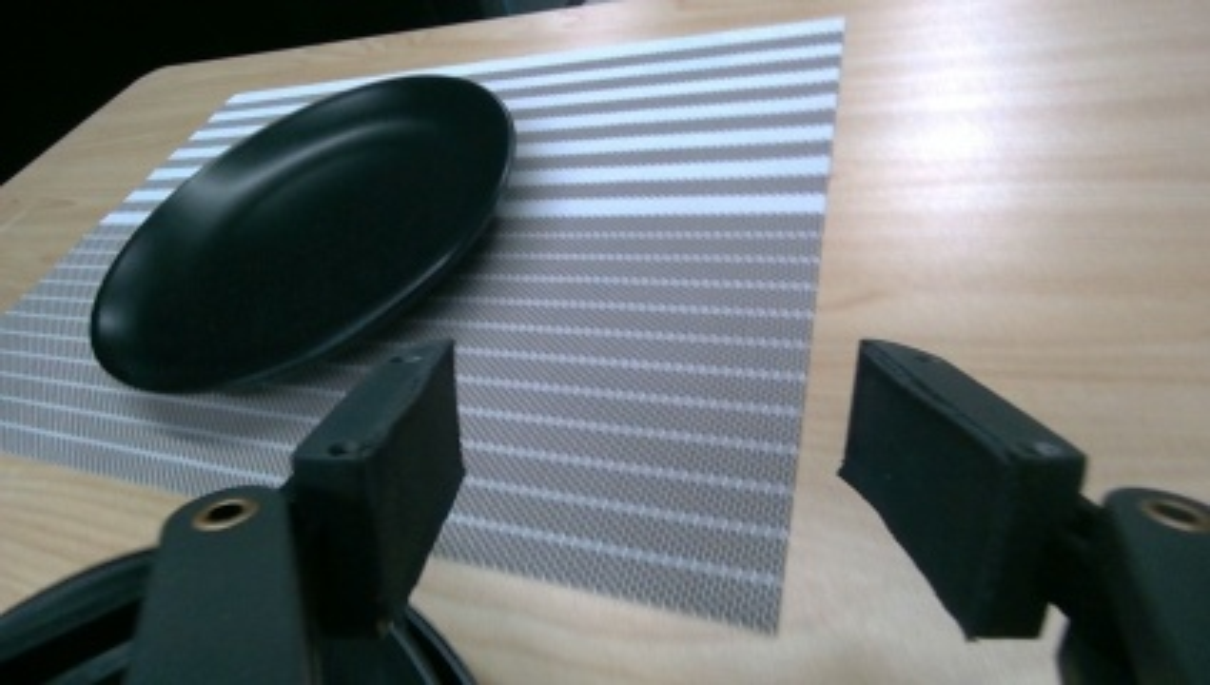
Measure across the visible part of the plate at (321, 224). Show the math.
Actual size ≈ 20.6 cm
Opposite edges: (98, 361), (509, 114)
Size in the image = √((509 − 98)² + (361 − 114)²) = 480 px
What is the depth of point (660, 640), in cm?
15.9
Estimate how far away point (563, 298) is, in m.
0.246
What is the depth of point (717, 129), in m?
0.285
